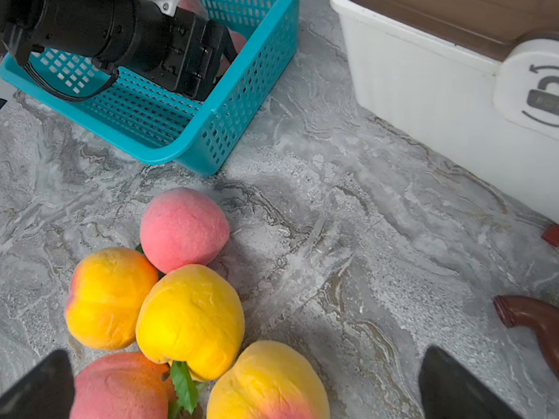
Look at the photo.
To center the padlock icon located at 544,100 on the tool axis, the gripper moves 14.4 centimeters to the right and 3.8 centimeters up.
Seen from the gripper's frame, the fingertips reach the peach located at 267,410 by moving 0.9 centimeters to the right, 12.4 centimeters down and 6.4 centimeters forward.
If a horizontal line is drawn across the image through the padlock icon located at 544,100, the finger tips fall below it.
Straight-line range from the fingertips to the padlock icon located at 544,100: 18.5 centimeters.
